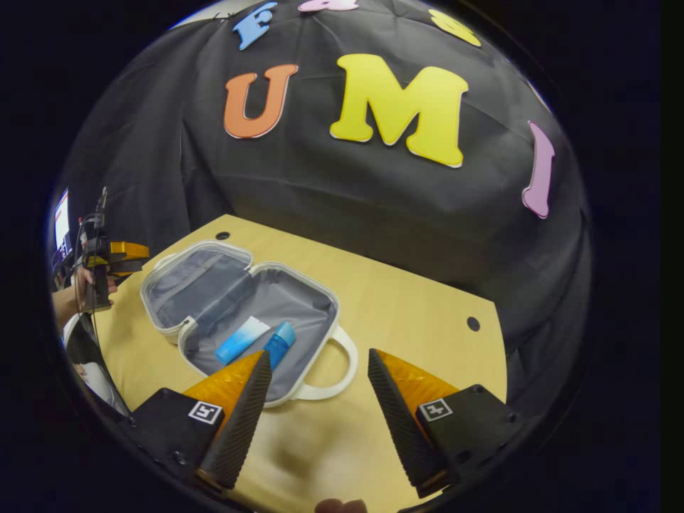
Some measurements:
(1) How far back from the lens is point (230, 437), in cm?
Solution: 5.3 cm
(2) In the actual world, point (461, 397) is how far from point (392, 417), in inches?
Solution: 1.5 in
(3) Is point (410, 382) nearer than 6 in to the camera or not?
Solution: yes
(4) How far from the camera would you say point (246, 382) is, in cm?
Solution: 9.7 cm
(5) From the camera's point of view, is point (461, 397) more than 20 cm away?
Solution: no
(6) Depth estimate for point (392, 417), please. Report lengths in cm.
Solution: 8.8 cm
